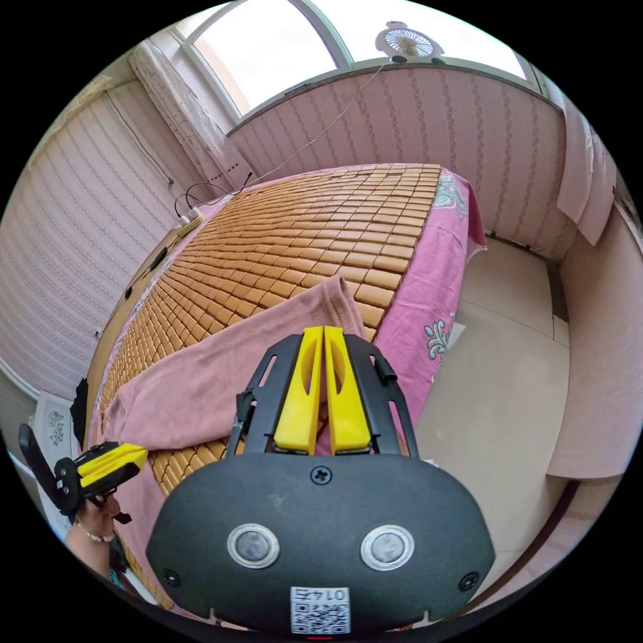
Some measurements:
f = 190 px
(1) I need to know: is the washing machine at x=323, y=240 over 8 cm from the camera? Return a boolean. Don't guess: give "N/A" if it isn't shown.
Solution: N/A
